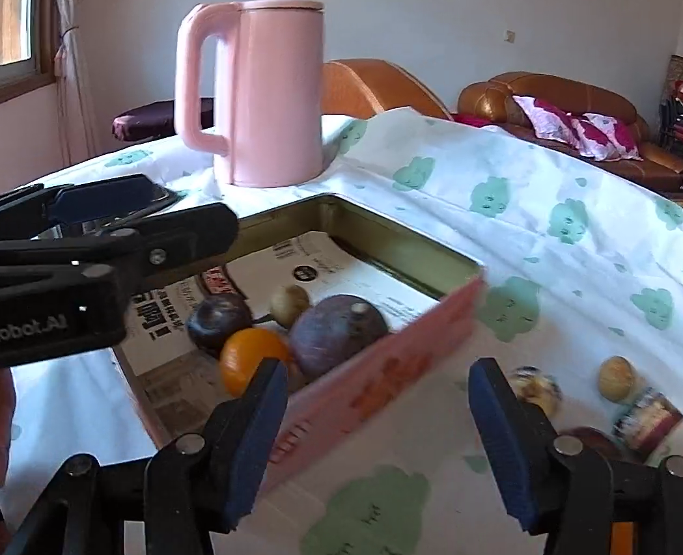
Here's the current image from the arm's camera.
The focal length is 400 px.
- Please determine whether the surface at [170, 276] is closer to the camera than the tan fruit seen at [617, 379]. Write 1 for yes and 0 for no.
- 0
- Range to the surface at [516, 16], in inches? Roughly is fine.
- 89 in
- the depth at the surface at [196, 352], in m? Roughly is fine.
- 0.22 m
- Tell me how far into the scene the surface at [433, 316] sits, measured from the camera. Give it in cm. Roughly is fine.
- 19 cm
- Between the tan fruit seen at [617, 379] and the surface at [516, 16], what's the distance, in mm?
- 3081 mm
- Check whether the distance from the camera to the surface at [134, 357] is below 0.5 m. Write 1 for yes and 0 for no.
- 1
